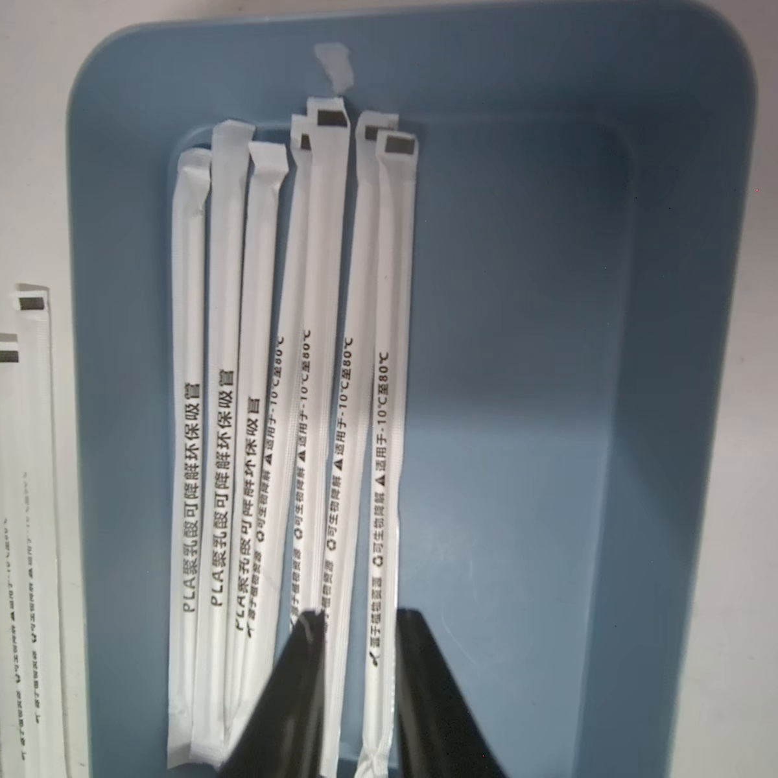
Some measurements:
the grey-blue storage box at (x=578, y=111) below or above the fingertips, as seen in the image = above
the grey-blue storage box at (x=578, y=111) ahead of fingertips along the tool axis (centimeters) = 10
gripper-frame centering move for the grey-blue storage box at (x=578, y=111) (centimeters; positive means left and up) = (-7, 10)
